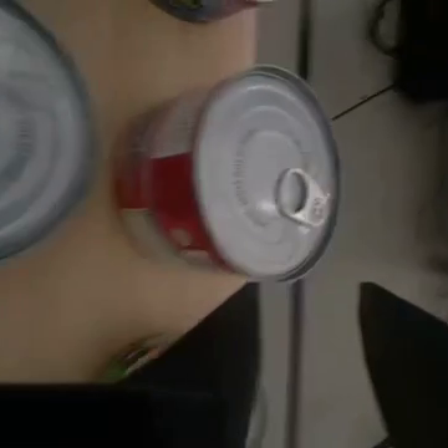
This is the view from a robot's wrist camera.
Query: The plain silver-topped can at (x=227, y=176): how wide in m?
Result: 0.089 m
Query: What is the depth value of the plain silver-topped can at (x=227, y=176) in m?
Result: 0.145 m
